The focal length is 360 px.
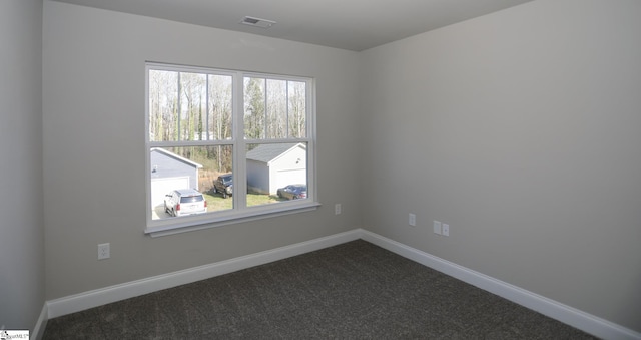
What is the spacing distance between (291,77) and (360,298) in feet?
7.45

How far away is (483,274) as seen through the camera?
3.07m

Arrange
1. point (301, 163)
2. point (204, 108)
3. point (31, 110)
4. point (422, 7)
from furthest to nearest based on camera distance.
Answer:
point (301, 163)
point (204, 108)
point (422, 7)
point (31, 110)

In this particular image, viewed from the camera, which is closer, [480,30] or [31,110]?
[31,110]

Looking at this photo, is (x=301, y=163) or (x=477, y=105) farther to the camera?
(x=301, y=163)

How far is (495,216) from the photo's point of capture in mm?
2961

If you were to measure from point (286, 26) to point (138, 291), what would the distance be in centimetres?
256

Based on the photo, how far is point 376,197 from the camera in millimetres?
4152

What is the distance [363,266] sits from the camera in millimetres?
3561

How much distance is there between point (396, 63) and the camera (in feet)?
12.3

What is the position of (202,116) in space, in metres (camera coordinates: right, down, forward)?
(-1.07, -0.48, 3.29)

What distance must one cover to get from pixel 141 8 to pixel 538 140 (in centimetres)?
309

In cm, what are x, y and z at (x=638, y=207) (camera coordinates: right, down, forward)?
(193, 22, 219)

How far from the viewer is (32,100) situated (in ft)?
7.43

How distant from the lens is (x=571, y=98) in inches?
96.2

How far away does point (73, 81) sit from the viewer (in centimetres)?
263

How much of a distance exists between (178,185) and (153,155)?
328 mm

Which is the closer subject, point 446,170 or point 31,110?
point 31,110

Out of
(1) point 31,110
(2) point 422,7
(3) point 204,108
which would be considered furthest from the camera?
(3) point 204,108

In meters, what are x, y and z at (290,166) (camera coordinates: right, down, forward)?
(-0.32, -0.03, 3.92)

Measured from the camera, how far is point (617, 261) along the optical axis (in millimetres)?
2297

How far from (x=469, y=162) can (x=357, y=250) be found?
1.56 m

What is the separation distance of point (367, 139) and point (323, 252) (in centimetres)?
137
